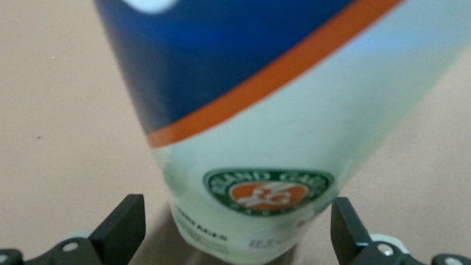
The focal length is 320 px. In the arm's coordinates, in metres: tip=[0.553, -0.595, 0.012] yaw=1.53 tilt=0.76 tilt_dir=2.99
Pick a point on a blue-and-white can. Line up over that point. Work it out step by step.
Blue-and-white can: at (274, 63)
Spot straight below the gripper: (239, 219)
Error right in the image: about 0.004 m
Error up in the image: about 0.014 m
Image right, in the arm's axes = (cos(yaw), sin(yaw)) = (cos(1.53), sin(1.53)) = (0.041, 0.999)
Image up, in the arm's axes = (-sin(yaw), cos(yaw)) = (-0.999, 0.041)
Move = error right * image right + error up * image up = 0.004 * (0.041, 0.999) + 0.014 * (-0.999, 0.041) = (-0.014, 0.005) m
Goal = tip + move = (0.553, -0.595) + (-0.014, 0.005) = (0.539, -0.590) m
Distance to move = sqrt((-0.014)^2 + 0.005^2) = 0.015 m
Lined up before the move (within 0.02 m)? 0.015 < 0.02, so yes
